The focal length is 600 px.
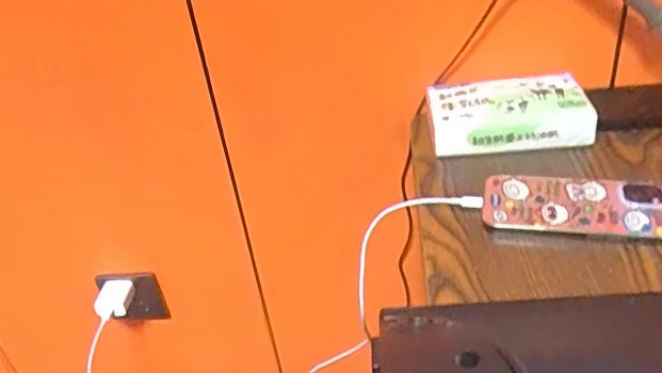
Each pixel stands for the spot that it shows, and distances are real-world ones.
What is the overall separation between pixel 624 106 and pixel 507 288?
257mm

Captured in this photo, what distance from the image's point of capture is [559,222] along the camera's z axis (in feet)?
1.518

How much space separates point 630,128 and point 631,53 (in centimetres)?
7.3

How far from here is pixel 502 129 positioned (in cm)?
53.2

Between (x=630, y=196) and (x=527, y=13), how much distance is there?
7.42 inches

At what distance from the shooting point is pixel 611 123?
557 millimetres

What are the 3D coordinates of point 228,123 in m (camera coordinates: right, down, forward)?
(-0.093, -0.058, 0.550)

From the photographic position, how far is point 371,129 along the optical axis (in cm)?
62.0

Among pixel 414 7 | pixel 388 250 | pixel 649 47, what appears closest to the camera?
pixel 414 7

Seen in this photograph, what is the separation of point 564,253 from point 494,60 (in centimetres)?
21.8

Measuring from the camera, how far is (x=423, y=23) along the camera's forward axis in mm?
498

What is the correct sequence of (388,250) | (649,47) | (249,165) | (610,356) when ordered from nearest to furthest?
(610,356) → (649,47) → (249,165) → (388,250)

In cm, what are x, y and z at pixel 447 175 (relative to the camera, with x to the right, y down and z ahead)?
(10.7, -1.0, 55.2)

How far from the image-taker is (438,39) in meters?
0.531

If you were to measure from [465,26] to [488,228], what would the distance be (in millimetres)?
183

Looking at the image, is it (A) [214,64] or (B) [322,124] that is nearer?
(A) [214,64]

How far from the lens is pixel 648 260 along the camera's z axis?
1.416 ft

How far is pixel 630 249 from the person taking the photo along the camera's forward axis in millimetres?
440

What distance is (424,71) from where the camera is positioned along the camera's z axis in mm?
567

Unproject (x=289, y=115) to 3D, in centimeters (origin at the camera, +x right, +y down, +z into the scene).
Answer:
(-3.9, -6.6, 56.2)

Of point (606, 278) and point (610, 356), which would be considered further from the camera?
point (606, 278)

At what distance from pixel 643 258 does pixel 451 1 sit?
0.808ft

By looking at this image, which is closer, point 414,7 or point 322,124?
point 414,7
